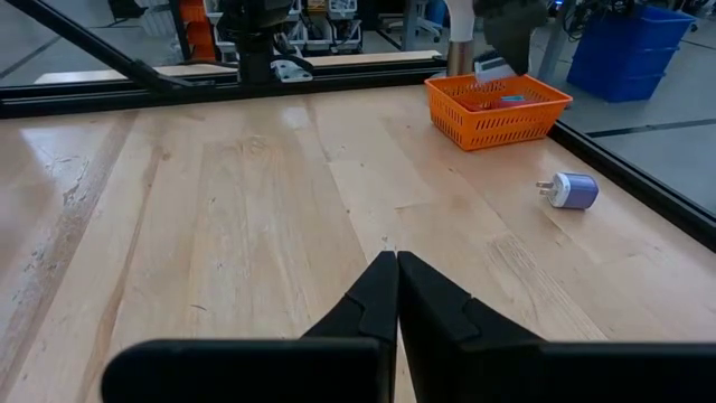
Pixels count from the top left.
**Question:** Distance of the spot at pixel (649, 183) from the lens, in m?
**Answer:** about 0.371 m

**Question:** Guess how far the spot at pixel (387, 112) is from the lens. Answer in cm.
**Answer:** about 53.7 cm

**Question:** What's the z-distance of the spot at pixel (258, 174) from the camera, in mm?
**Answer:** about 400 mm

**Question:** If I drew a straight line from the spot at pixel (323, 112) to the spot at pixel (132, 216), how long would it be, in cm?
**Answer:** about 29.0 cm

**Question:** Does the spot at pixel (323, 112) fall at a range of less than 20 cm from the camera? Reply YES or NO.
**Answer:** NO

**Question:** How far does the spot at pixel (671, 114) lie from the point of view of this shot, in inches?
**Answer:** about 103.2 in

